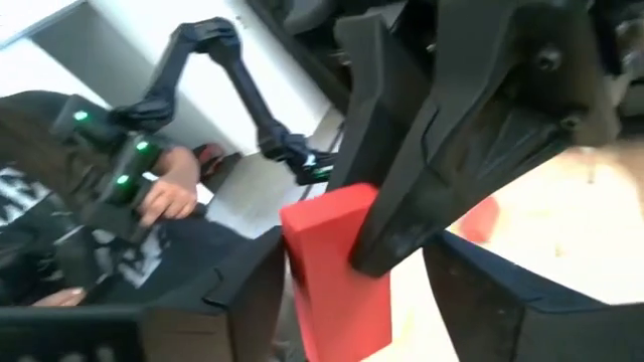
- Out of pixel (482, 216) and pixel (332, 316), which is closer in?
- Pixel (332, 316).
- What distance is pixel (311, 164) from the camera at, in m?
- 0.816 m.
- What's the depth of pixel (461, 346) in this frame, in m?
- 0.082 m.
